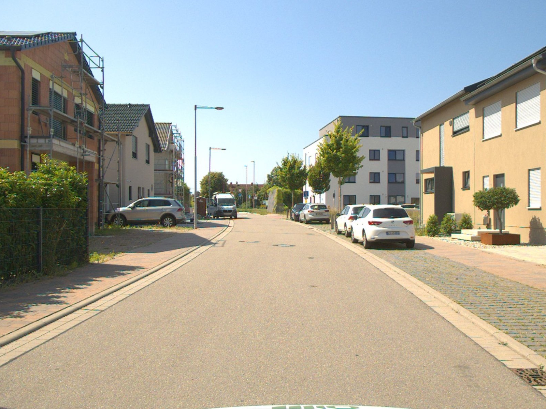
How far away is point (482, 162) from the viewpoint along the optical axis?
75.8 ft

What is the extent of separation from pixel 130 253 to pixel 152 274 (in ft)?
13.4

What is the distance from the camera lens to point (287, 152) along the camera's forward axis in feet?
179

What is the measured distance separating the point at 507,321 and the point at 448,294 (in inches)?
87.1

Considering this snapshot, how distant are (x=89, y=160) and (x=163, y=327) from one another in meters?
16.9

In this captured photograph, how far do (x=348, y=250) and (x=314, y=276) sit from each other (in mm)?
7264

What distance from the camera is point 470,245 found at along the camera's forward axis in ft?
61.0

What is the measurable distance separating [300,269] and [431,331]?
20.9 feet

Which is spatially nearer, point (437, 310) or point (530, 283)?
point (437, 310)

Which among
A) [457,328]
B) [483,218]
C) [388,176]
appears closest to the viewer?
[457,328]

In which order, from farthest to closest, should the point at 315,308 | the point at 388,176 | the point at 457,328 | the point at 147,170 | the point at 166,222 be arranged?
the point at 388,176 → the point at 147,170 → the point at 166,222 → the point at 315,308 → the point at 457,328

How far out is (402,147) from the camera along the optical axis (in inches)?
2843

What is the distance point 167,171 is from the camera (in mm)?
48779

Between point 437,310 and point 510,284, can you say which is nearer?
point 437,310

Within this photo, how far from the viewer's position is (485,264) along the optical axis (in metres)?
13.3

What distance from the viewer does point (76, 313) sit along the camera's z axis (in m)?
7.48

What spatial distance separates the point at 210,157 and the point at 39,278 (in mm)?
43083

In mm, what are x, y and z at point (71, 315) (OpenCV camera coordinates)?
(-2655, 1399, 7326)

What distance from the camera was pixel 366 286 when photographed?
34.3ft

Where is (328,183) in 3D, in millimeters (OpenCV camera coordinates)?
(7172, -2559, 70977)

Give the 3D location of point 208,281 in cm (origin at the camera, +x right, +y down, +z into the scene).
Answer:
(-123, 142, 1065)

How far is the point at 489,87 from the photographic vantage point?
22.2 m
